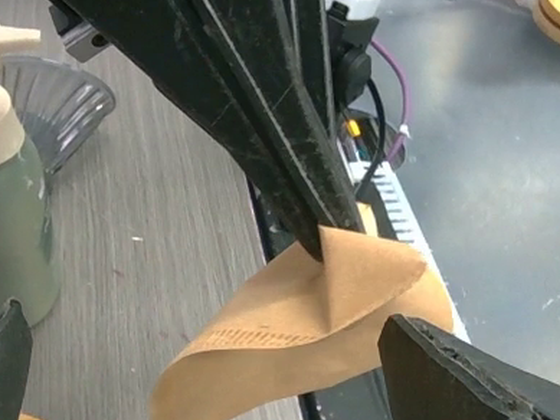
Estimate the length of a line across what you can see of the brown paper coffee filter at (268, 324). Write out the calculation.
Physical size: about 3.1 cm
Opposite edges: (247, 281), (303, 393)
Size in the image = sqrt((303 - 247)^2 + (393 - 281)^2) = 125 px
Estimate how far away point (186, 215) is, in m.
0.505
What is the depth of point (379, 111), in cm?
58.8
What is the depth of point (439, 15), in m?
0.736
